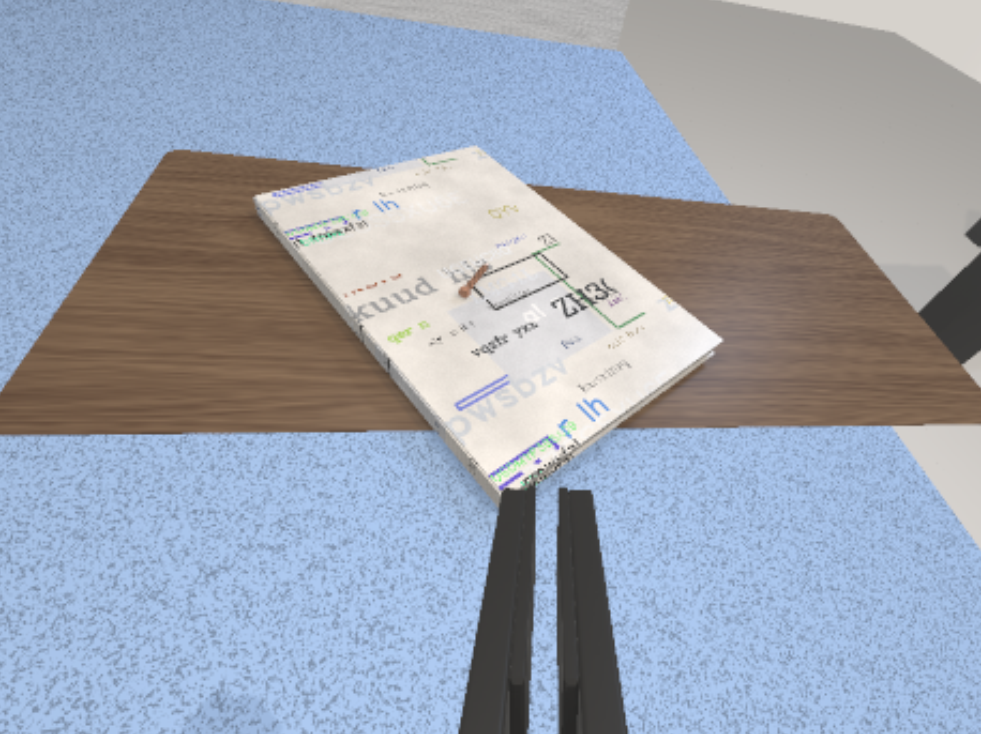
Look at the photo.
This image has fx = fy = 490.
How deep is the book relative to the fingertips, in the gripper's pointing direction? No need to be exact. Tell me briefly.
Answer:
Roughly 8 inches.
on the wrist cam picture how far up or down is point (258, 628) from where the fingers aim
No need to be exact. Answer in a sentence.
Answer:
Move 3 inches down.
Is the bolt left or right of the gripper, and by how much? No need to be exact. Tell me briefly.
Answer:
2 inches left, approximately.
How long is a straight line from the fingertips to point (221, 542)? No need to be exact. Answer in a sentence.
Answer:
It's 7 inches.
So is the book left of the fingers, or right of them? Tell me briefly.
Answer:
Looks like left.
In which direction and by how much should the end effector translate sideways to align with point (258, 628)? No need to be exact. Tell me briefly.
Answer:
About 4 inches left, I think.
